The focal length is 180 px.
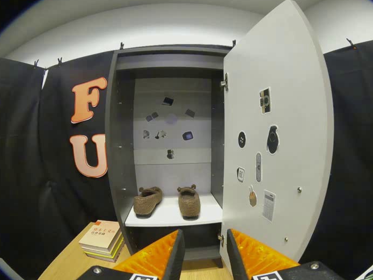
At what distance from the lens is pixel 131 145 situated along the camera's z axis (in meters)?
0.702

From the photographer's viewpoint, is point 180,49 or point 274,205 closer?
point 274,205

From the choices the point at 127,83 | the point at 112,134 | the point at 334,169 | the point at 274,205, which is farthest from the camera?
the point at 334,169

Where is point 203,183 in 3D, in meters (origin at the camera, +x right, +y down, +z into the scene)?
(0.074, 0.224, 0.777)

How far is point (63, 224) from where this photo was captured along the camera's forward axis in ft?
2.942

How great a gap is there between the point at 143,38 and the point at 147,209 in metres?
1.156

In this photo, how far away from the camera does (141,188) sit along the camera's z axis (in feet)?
2.121

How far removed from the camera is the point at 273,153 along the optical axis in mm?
262

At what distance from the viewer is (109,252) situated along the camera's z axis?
1.738 ft

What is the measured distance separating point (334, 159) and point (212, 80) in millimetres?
856

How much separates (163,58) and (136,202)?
531 millimetres

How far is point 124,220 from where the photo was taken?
0.481 metres

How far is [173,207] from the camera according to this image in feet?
1.973

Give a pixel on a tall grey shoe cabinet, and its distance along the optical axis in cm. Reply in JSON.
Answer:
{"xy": [122, 146], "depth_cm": 57.1}

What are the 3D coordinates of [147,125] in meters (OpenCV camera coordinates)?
(-0.171, -0.078, 0.766)

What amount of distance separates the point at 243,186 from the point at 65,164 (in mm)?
1073

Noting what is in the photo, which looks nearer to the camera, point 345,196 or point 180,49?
point 180,49

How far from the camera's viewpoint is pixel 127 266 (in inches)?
3.11
